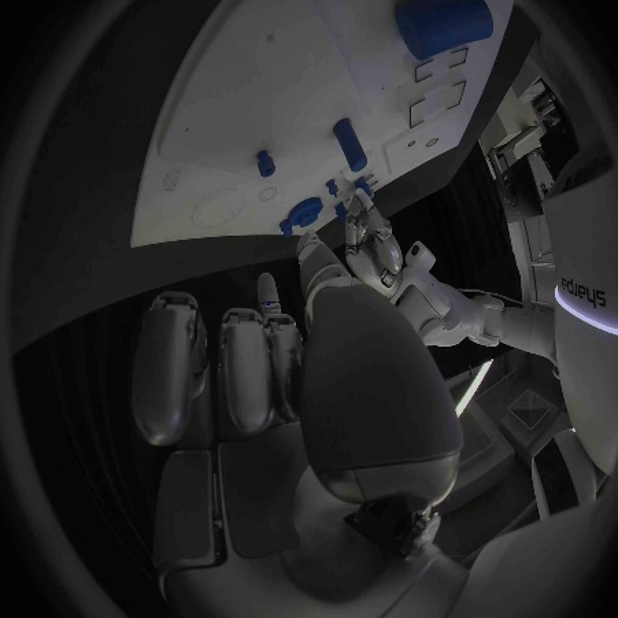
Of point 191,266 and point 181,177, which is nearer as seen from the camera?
point 181,177

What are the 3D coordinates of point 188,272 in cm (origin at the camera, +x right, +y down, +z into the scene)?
(-21.6, -5.4, 28.7)

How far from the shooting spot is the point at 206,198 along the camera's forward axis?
15.6 cm

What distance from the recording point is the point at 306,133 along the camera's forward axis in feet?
0.41

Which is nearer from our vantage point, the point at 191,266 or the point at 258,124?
the point at 258,124

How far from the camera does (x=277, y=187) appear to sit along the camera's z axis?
206 mm

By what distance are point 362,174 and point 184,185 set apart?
0.24 meters

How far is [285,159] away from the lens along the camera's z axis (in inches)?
5.78

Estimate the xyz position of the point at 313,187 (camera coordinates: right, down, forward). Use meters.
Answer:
(0.006, -0.140, 0.243)

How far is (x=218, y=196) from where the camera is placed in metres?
0.17

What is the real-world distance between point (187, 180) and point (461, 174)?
1.59m

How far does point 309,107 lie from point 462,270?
148.1cm

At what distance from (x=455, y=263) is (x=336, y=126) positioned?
1.43 meters

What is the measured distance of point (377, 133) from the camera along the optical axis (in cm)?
17.3

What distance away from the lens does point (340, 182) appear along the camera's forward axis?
0.869 feet

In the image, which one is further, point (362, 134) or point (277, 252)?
point (277, 252)

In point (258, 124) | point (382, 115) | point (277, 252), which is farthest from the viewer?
point (277, 252)

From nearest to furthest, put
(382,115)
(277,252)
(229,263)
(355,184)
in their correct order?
(382,115), (355,184), (229,263), (277,252)

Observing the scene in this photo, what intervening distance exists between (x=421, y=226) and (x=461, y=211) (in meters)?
0.33

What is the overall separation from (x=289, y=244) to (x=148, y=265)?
1.076 feet

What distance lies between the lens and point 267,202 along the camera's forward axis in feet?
0.75

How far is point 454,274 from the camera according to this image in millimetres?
1102

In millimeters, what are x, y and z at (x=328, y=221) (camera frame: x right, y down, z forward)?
(45, -167, 418)
